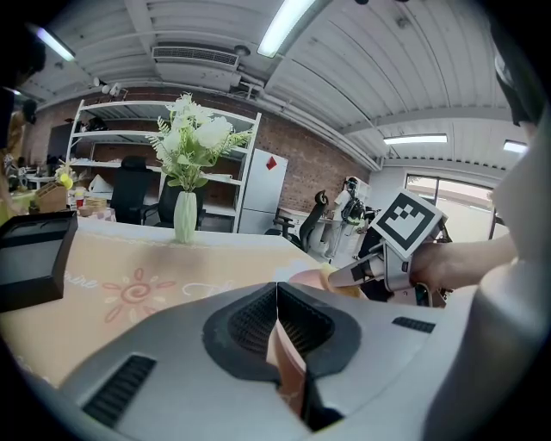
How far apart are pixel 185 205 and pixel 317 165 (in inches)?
117.86

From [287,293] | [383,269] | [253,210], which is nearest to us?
[287,293]

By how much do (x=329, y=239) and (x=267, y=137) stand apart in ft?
7.38

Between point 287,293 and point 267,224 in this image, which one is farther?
point 267,224

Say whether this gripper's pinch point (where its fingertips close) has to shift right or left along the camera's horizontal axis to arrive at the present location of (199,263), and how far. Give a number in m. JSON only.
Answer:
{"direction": "left", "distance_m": 0.160}

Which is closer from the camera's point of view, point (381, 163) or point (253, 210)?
point (253, 210)

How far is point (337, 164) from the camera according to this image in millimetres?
2976

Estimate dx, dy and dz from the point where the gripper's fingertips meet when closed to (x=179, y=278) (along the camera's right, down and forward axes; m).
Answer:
(-0.166, 0.044, 0.066)

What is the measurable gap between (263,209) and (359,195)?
2910mm

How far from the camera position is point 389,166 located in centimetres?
301.5

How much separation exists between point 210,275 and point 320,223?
2612 mm

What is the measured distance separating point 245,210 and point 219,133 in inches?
63.88

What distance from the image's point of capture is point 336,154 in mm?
2892

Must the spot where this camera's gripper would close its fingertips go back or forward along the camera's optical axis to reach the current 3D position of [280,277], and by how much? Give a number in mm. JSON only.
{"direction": "forward", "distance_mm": 148}

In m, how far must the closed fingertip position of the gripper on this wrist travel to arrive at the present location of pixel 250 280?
0.14

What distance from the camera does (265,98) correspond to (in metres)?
1.67

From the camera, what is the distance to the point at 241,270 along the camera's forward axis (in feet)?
0.83

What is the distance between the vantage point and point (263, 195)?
1.81m

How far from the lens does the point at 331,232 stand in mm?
2274

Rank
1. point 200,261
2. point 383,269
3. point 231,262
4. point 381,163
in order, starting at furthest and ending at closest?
point 381,163
point 231,262
point 200,261
point 383,269

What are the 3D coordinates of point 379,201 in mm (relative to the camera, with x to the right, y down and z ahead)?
(3111, -556, 3274)

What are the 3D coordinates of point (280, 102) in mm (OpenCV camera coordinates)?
(85, -1962, 1732)

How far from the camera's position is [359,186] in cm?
314.3

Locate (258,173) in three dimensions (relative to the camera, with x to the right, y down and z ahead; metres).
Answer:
(-0.224, -0.630, 1.711)

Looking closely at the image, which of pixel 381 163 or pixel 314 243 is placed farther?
pixel 381 163

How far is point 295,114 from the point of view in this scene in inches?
78.63

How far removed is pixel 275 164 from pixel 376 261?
183.9 centimetres
